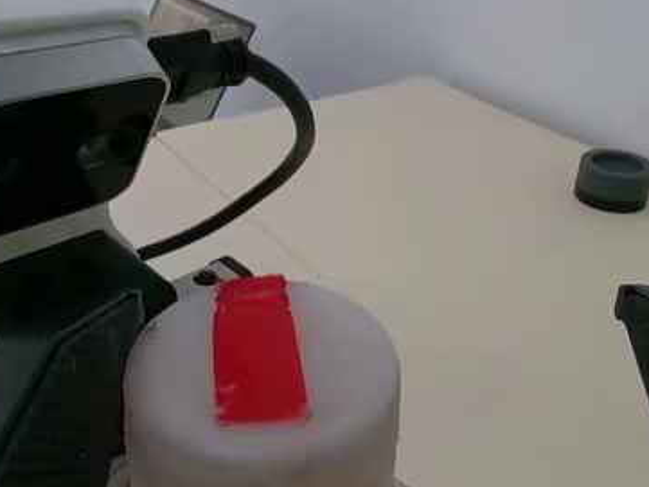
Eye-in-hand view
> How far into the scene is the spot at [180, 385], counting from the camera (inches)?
3.6 in.
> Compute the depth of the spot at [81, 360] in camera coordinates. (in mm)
78 mm.
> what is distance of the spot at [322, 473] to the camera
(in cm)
8.7 cm.
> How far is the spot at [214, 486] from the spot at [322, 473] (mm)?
13 mm.
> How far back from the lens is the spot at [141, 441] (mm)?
90 mm.
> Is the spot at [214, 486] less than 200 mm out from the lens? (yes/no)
Yes.
